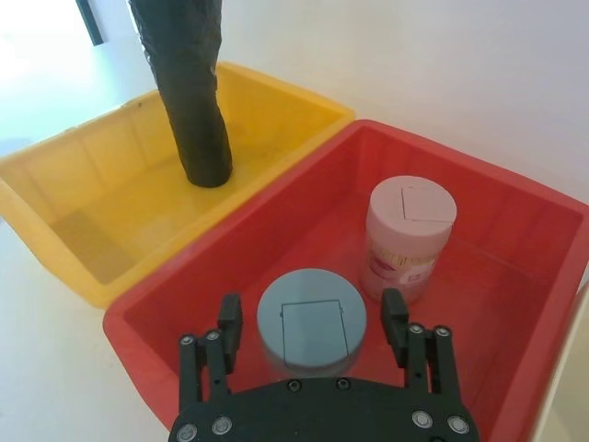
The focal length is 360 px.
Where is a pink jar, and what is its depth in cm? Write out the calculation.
Location: (410, 236)
Opposite edges: (365, 230), (445, 245)
Size in pixels = √((445 - 365)² + (245 - 230)²) = 81 px
Real size ≈ 4.6 cm
Depth = focal length · real size / size in pixels = 360 · 4.6 / 81 = 20.4 cm
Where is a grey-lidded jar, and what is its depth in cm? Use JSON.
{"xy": [311, 318], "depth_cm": 16.1}
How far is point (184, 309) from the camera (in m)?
0.218
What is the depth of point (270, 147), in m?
0.382
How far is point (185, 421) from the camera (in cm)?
10.1
